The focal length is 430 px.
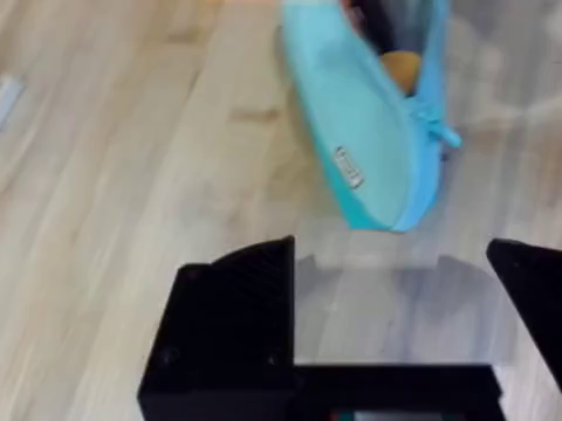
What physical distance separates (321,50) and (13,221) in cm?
31.6

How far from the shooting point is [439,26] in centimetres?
29.3

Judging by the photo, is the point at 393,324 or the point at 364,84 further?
the point at 393,324

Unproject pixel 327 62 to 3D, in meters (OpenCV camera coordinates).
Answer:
(0.034, -0.109, 0.314)

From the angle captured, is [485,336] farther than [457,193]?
No

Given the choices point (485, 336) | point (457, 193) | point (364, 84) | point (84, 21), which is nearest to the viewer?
point (364, 84)

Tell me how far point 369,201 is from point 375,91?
7.9cm

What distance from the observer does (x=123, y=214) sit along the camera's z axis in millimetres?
386

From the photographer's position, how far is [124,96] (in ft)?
1.36

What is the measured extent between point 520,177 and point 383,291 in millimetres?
145

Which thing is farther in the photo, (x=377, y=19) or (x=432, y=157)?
(x=377, y=19)

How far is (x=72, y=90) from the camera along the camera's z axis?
426 mm

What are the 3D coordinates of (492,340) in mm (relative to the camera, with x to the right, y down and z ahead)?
(159, 98, 313)

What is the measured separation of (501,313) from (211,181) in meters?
0.26

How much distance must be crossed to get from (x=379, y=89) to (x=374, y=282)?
149 millimetres

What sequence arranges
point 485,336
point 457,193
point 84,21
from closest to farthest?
1. point 485,336
2. point 457,193
3. point 84,21

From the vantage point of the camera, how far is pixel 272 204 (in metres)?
0.37

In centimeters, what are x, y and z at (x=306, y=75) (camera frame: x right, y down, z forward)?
(2.0, -10.4, 32.8)

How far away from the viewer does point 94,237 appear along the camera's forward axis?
0.38 meters

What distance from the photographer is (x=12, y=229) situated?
399 mm

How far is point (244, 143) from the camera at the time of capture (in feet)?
1.26

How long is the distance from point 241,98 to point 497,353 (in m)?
0.30

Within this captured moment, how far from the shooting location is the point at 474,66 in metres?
0.37
